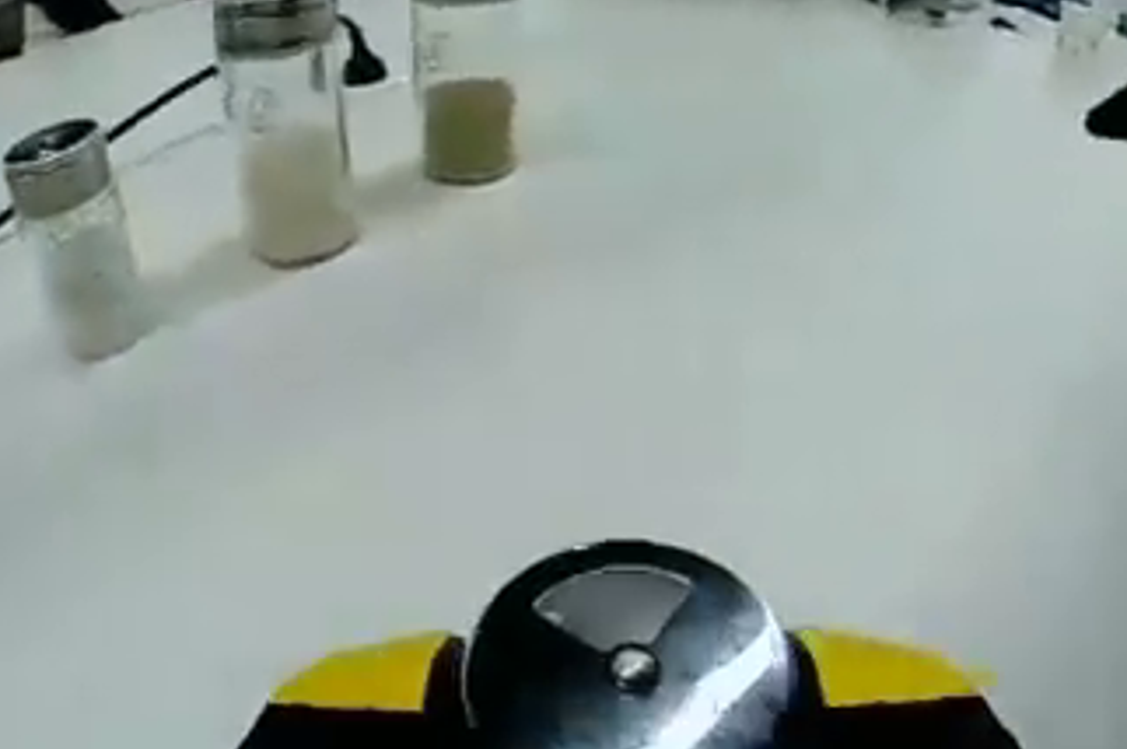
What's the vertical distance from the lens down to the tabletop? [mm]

Approximately 171 mm

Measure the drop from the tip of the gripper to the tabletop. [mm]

Approximately 57 mm

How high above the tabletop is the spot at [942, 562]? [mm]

Approximately 0 mm

